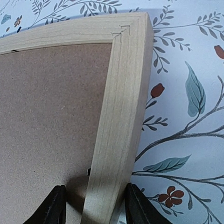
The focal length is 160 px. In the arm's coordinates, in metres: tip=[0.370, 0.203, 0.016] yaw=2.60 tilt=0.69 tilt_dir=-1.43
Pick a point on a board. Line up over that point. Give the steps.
Board: pixel (27, 121)
Spot straight below the gripper: (95, 192)
Gap right in the image ≈ -0.061 m
Gap up in the image ≈ 0.047 m
Image right, in the arm's axes = (cos(yaw), sin(yaw)) = (cos(2.60), sin(2.60)) = (-0.857, 0.516)
Image up, in the arm's axes = (-sin(yaw), cos(yaw)) = (-0.516, -0.857)
Move = gap right × image right + gap up × image up = -0.061 × (-0.857, 0.516) + 0.047 × (-0.516, -0.857) = (0.028, -0.072) m
Goal = tip + move = (0.370, 0.203) + (0.028, -0.072) = (0.398, 0.131) m
Length of the move = √(0.028² + (-0.072)²) = 0.077 m
Lined up before the move (within 0.02 m)? 0.077 ≥ 0.02, so no
